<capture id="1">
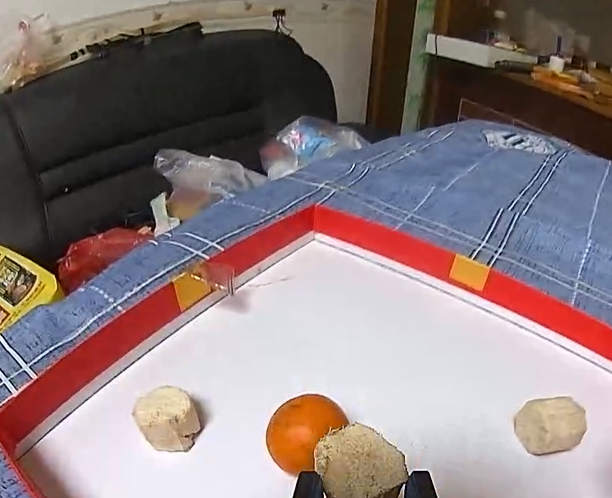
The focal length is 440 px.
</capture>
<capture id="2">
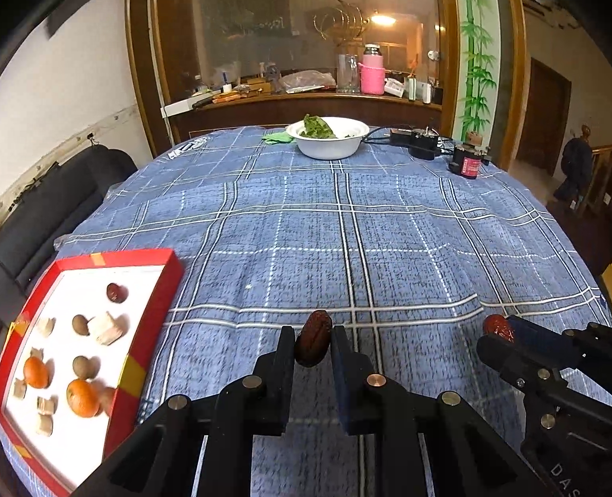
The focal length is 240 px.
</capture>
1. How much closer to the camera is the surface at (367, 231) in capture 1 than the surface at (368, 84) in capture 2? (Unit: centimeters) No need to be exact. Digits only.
33
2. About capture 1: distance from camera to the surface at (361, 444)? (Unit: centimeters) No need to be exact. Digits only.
11
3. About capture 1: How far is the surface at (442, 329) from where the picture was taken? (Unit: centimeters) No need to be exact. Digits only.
25
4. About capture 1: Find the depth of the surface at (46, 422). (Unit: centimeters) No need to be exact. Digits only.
17
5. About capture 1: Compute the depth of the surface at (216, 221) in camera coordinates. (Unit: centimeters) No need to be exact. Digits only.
35
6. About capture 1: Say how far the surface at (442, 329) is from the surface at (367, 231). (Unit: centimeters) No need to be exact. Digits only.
9
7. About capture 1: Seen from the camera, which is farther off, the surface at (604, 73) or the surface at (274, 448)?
surface at (604, 73)
